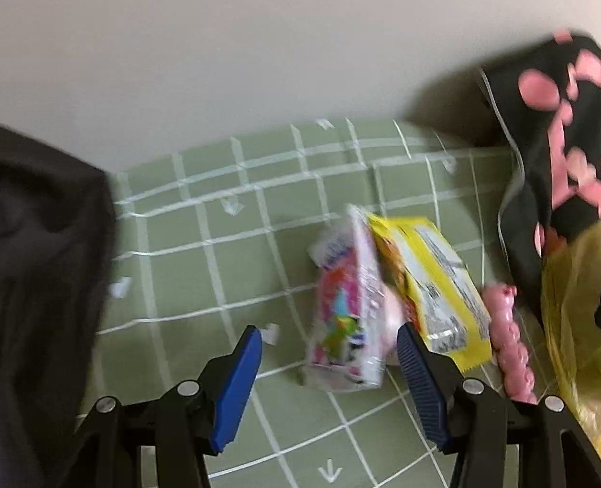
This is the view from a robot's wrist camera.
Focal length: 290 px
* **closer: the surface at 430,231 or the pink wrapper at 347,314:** the pink wrapper at 347,314
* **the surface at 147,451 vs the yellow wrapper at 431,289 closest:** the surface at 147,451
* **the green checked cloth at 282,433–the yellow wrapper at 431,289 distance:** 128 millimeters
